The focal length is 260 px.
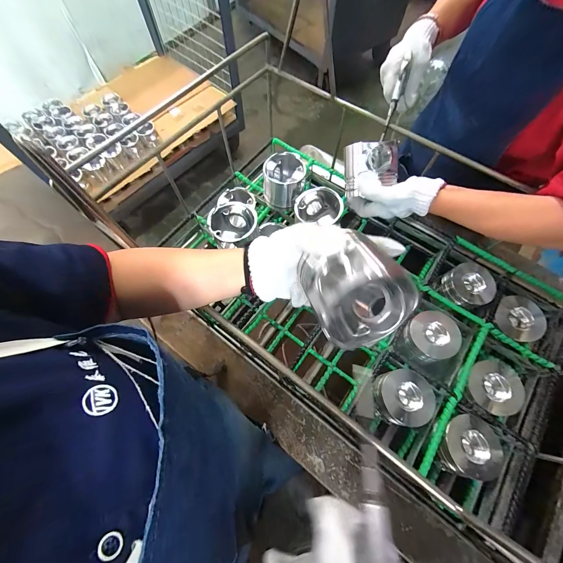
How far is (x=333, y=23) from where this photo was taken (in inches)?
65.36

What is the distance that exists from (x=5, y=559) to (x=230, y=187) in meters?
0.658

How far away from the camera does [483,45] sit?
42.6cm

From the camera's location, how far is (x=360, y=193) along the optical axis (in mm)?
473

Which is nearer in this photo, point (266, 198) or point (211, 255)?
point (211, 255)

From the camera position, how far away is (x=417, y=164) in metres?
0.611

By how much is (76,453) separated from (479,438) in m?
0.566

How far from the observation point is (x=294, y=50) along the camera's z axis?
1680 mm

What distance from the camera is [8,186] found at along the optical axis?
1.702 meters

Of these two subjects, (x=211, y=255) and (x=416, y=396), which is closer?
(x=211, y=255)

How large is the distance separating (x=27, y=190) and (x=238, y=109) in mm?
1514

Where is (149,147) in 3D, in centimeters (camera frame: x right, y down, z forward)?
(-65.2, -66.2, 129.5)

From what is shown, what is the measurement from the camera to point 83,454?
0.148 metres

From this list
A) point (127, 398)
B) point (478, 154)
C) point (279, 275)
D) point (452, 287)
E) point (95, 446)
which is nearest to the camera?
point (95, 446)

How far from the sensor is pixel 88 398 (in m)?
0.161

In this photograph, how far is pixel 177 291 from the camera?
320 millimetres

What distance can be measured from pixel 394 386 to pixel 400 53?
617 millimetres

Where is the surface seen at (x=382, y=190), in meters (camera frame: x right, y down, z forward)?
(0.171, -0.154, 0.443)

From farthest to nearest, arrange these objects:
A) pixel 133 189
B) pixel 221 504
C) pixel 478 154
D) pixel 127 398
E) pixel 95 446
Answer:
1. pixel 133 189
2. pixel 478 154
3. pixel 221 504
4. pixel 127 398
5. pixel 95 446

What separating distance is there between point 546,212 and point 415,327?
27.8 centimetres

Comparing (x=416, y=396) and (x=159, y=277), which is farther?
(x=416, y=396)

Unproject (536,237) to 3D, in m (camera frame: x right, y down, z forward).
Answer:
(0.375, -0.064, 0.386)

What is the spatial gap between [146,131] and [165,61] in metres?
0.666
